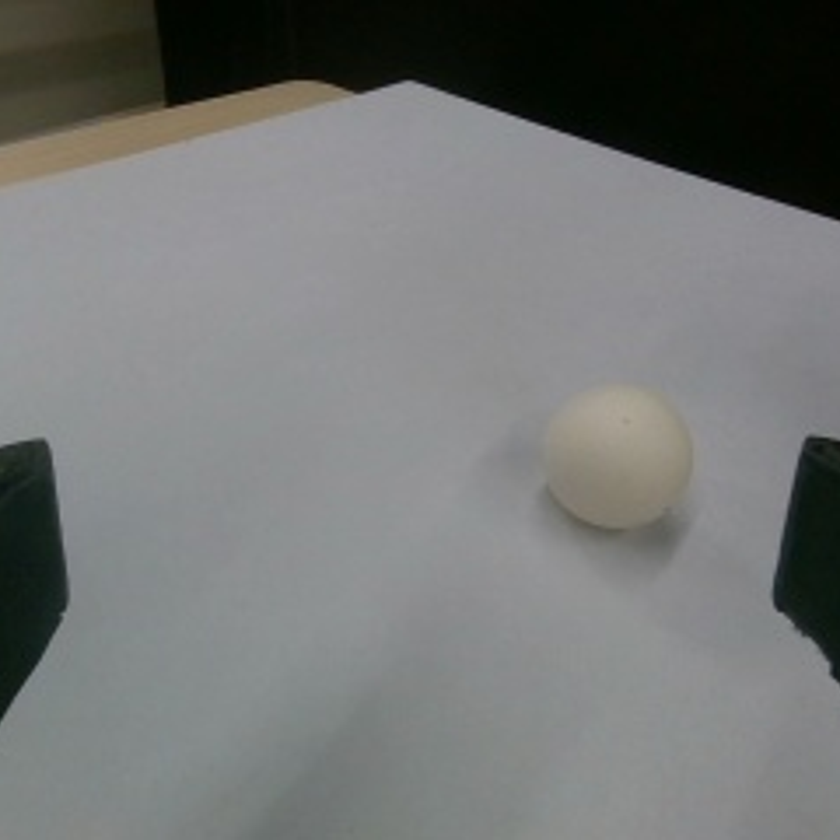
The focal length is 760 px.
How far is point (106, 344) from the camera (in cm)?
27.0
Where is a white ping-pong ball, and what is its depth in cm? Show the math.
Location: (621, 453)
Endpoints: (544, 456), (691, 456)
Size in the image = 691 - 544 = 147 px
True size ≈ 3.8 cm
Distance from the camera = focal length × true size / size in the image = 760 × 3.8 / 147 = 19.6 cm
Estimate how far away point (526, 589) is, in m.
0.20
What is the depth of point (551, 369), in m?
0.28
